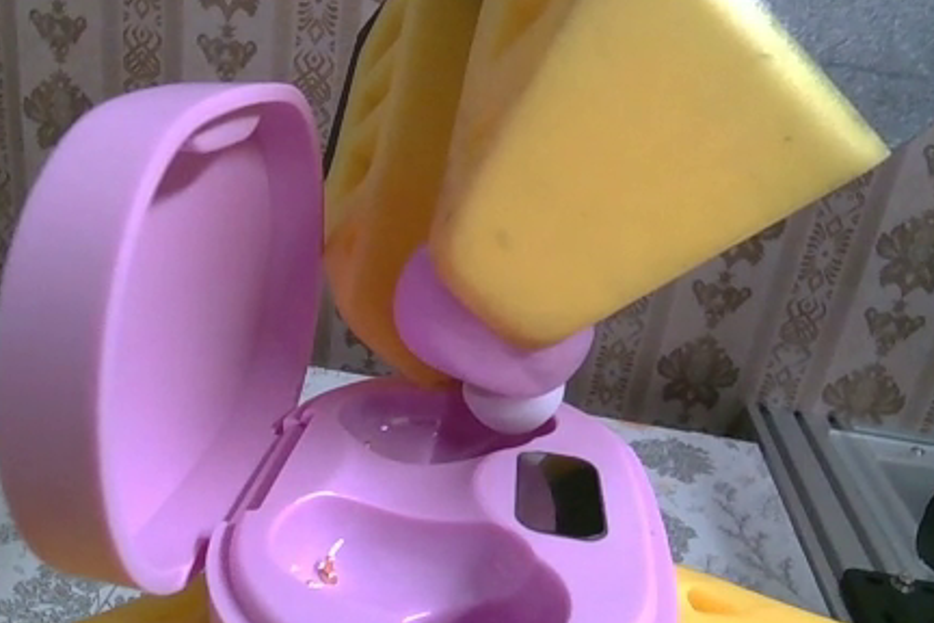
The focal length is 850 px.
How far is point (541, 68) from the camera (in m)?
0.071
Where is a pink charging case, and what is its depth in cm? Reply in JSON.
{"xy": [444, 593], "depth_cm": 7.2}
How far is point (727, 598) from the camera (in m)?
0.077
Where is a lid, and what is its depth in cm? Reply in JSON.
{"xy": [161, 290], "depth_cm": 7.4}
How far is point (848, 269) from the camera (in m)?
0.667
